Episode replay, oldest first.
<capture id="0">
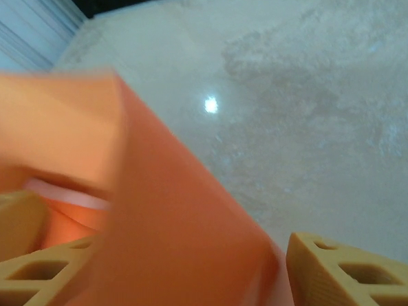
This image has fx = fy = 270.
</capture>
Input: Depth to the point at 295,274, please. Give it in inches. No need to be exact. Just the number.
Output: 3
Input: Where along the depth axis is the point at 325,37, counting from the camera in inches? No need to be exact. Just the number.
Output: 12
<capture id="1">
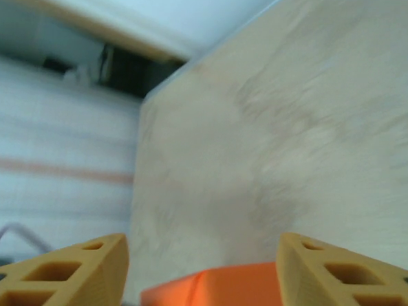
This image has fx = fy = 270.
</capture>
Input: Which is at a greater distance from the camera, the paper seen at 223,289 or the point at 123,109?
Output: point at 123,109
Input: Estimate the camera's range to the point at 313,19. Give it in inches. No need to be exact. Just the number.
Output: 16
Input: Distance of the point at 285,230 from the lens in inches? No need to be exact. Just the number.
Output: 15
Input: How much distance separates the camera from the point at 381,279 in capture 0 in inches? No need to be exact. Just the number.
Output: 3
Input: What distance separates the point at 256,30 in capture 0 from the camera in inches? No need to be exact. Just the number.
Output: 14
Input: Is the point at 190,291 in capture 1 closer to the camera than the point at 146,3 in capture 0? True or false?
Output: true
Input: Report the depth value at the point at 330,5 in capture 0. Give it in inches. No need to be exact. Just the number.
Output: 13
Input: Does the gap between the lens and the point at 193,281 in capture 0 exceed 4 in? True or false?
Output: false
